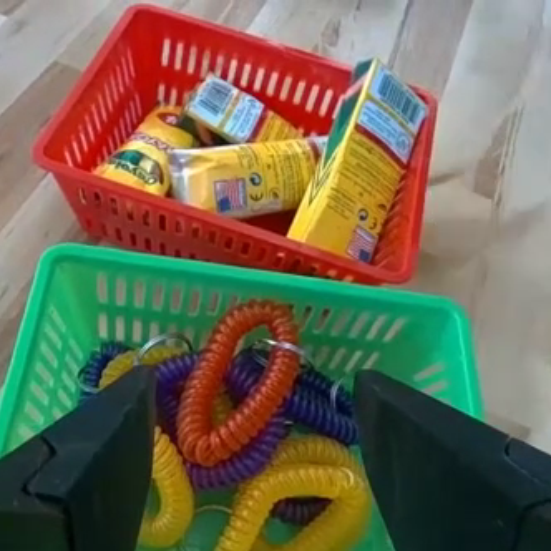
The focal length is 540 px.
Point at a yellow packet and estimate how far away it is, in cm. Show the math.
Pixel: (241, 181)
Edges: (171, 187), (313, 175)
Size in pixels = √((313 - 171)² + (187 - 175)²) = 143 px
Real size ≈ 6.2 cm
Distance from the camera = focal length × real size / size in pixels = 540 × 6.2 / 143 = 23.4 cm
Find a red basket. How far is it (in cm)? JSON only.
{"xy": [163, 48], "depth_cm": 26.9}
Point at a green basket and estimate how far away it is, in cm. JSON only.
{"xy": [108, 296], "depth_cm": 20.4}
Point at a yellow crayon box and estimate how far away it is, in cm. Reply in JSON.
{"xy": [352, 190], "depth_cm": 22.4}
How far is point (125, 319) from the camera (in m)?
0.214
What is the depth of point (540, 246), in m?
0.289
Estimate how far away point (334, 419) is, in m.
0.198
